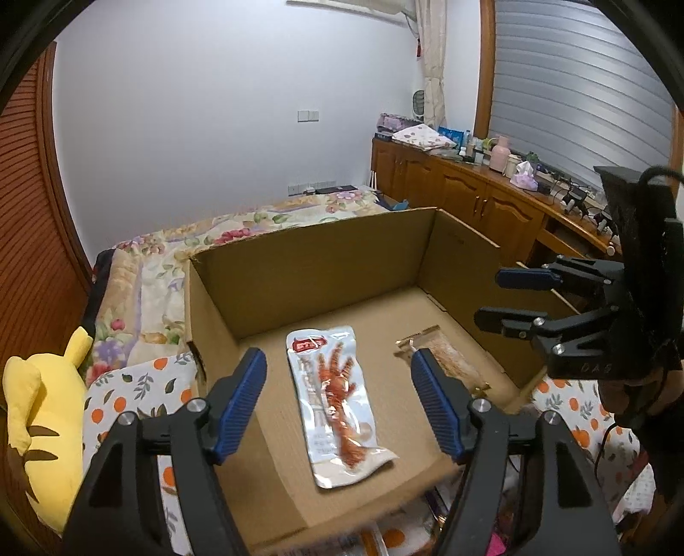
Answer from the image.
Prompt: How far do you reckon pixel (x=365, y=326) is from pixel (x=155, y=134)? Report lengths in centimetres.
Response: Roughly 187.2 cm.

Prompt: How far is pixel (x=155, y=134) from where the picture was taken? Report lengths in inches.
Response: Depth: 47.9 in.

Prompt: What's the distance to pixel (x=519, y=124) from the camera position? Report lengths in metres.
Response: Somewhere near 1.225 m.

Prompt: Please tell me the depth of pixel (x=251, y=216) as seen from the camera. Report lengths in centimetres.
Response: The depth is 118.6 cm.

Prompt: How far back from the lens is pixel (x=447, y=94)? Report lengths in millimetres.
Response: About 1567 mm from the camera.

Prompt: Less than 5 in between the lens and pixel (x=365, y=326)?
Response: no

